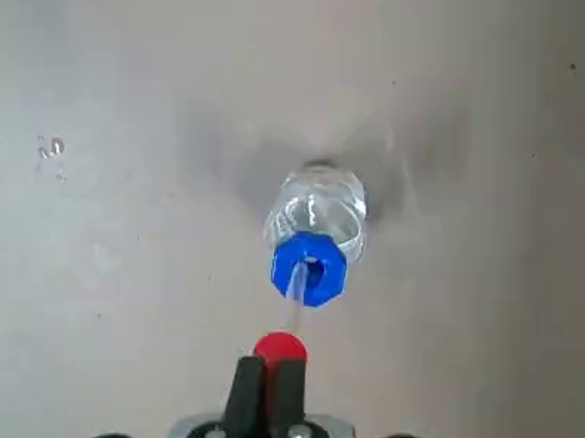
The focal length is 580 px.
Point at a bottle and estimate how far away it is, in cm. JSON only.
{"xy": [314, 227], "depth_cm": 28.1}
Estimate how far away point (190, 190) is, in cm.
37.2
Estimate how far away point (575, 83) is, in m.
0.33
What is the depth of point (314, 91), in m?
0.34
